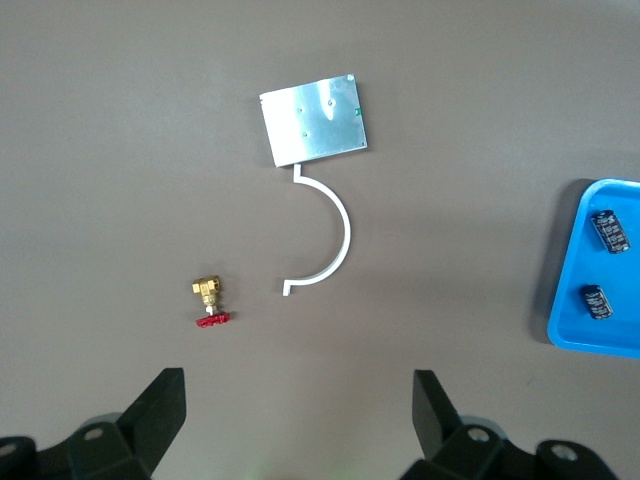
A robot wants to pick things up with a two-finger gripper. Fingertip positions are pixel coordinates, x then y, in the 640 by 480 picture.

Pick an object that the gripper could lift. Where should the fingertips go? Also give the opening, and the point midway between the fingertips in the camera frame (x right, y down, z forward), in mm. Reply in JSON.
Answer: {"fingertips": [[200, 300], [224, 296]], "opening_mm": 40, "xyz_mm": [-174, 86, 610]}

